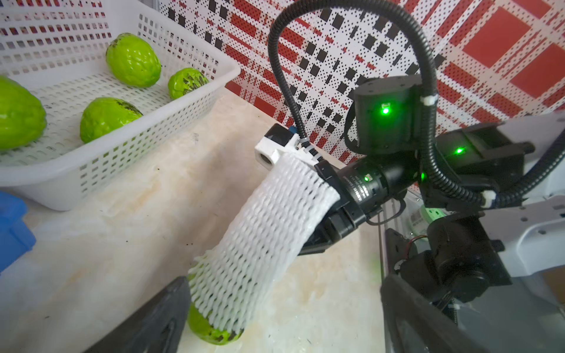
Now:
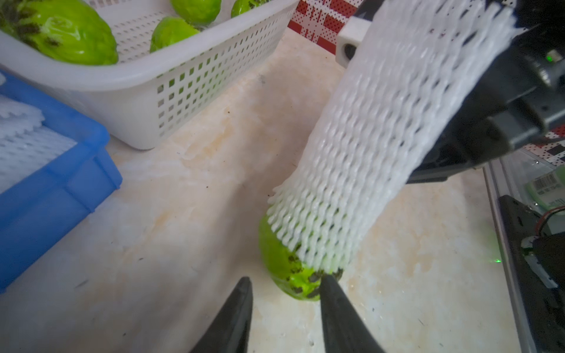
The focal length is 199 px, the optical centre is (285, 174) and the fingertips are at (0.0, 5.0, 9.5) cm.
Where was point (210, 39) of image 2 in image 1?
[135, 129]
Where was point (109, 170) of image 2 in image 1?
[22, 236]
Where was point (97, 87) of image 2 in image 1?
[19, 183]
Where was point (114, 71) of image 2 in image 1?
[38, 169]
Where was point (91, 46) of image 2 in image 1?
[18, 122]
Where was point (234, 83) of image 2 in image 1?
[167, 141]
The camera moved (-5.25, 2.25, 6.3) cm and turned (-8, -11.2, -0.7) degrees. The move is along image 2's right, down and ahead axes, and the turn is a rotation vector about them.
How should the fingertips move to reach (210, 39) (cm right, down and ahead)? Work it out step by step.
Same point in image 1: (135, 129)
Lens distortion: small
With the camera's turn undone = (135, 129) rotated by (8, 11.2, 0.7) degrees = (185, 104)
Parallax in y = 104 - 39 = 65 px
Pixels from centre = 104 - 174 = -70 px
Depth = (focal length * move down - pixels from centre * move ahead) / parallax = (199 * 2.25 - (-70) * 6.3) / 65 = (447.75 - (-441)) / 65 = 888.75 / 65 = 13.7 cm
Right of the camera ~ -5.2 cm
Down from the camera ~ -8.7 cm
From the fingertips = (right, down, depth) - fingertips = (-5.2, -8.7, 13.7) - (0.0, 5.0, 9.5) = (-5.2, -13.7, 4.2) cm
Between the fingers? no
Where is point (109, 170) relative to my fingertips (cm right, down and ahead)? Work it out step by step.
Same point in image 1: (22, 236)
Lens distortion: small, but non-square pixels can throw off triangulation
Depth by eye ~ 14.8 cm
Right of the camera = (x - centre x) * depth / focal length = (109 - 285) * 14.8 / 199 = -13.1 cm
Down from the camera = (y - centre y) * depth / focal length = (170 - 174) * 14.8 / 199 = -0.3 cm
From the fingertips = (right, down, depth) - fingertips = (-13.1, -0.3, 14.8) - (0.0, 5.0, 9.5) = (-13.1, -5.3, 5.3) cm
Between the fingers? no
